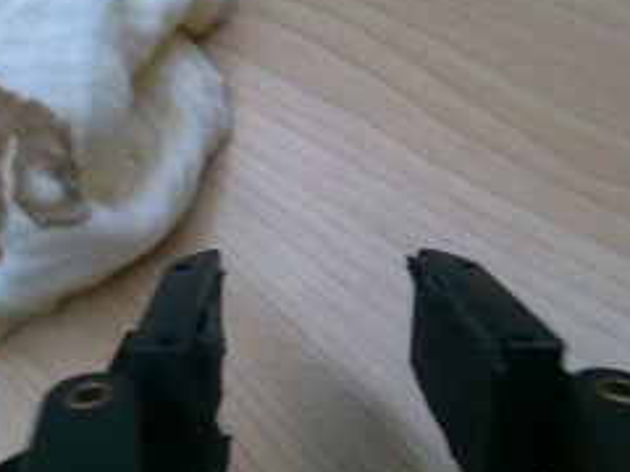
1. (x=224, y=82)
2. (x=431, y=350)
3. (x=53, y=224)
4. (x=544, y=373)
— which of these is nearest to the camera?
(x=544, y=373)

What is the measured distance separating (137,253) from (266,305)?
36 mm

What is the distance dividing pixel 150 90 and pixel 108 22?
0.02 metres

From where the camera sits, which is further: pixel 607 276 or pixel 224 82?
pixel 224 82

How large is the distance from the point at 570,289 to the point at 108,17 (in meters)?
0.13

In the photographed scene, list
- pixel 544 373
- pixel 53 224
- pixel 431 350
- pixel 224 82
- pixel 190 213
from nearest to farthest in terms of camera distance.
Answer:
pixel 544 373 < pixel 431 350 < pixel 53 224 < pixel 190 213 < pixel 224 82

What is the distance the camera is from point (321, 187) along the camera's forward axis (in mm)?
156

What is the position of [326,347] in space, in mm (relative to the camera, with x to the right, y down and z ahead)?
(2, 26, 132)

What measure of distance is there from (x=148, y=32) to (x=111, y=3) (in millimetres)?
12

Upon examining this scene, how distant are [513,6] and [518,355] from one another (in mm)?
158

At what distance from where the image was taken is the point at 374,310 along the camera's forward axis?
0.14m

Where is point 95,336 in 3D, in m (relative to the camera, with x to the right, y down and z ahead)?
(-0.054, 0.025, 0.135)

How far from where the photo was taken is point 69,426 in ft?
0.20

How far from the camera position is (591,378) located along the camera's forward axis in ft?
0.23

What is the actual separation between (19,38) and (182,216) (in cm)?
6.0

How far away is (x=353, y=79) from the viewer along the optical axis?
17.8cm

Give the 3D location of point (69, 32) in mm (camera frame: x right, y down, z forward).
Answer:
(-61, -50, 138)

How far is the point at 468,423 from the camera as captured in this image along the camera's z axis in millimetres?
77

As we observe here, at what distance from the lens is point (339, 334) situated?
0.13m

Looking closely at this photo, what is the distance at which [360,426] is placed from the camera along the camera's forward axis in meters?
0.12

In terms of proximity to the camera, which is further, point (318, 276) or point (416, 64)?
point (416, 64)

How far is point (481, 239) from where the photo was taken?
0.479 ft
